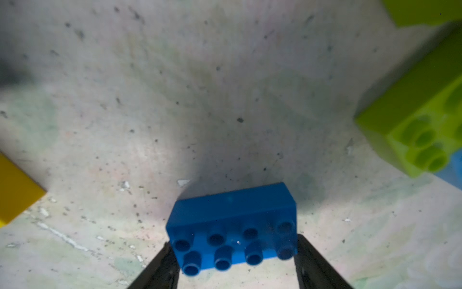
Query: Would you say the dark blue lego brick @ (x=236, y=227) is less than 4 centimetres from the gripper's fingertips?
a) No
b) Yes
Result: b) Yes
